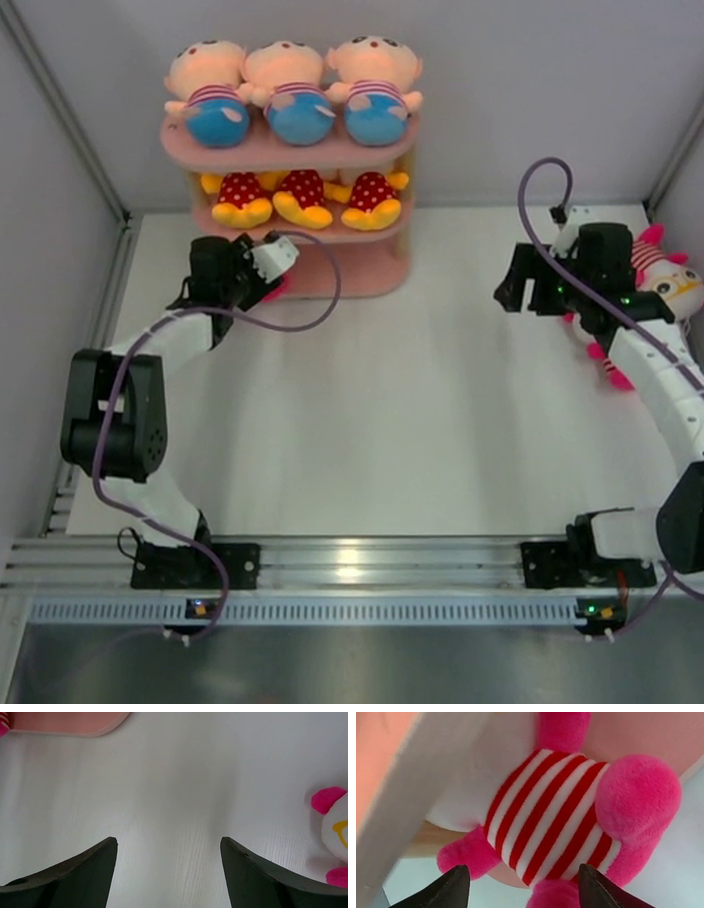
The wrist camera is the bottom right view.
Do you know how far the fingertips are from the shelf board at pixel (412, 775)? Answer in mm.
92 millimeters.
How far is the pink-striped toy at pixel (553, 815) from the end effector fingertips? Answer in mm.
34 millimeters.
